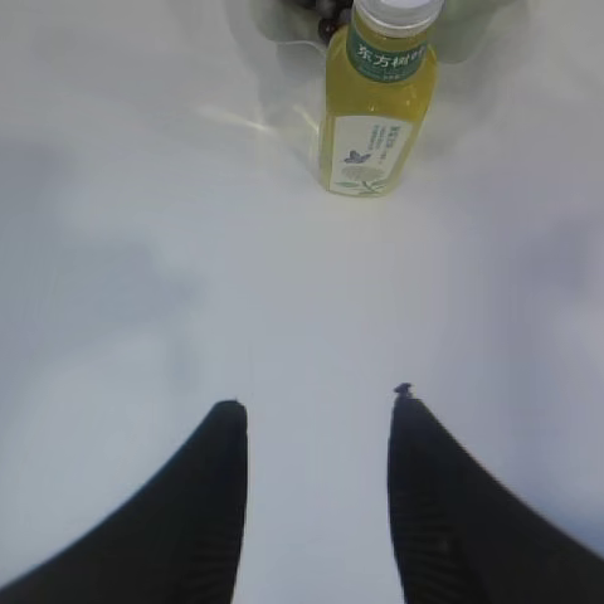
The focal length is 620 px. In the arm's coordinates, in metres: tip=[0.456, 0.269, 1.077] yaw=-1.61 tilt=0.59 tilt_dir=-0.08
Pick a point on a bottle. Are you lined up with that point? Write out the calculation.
Bottle: pixel (383, 62)
Spot straight below the gripper: (295, 428)
Offset right in the picture ≈ 0.038 m
Offset up in the picture ≈ 0.179 m
Picture right, in the arm's axes = (cos(yaw), sin(yaw)) = (cos(-1.61), sin(-1.61)) = (-0.039, -0.999)
Picture up, in the arm's axes = (-sin(yaw), cos(yaw)) = (0.999, -0.039)
Move = offset right * picture right + offset up * picture up = 0.038 * (-0.039, -0.999) + 0.179 * (0.999, -0.039) = (0.177, -0.045) m
Goal = tip + move = (0.456, 0.269) + (0.177, -0.045) = (0.633, 0.224) m
Distance to move = sqrt(0.177^2 + (-0.045)^2) = 0.183 m
Lined up (within 0.02 m)? 0.183 >= 0.02, so no
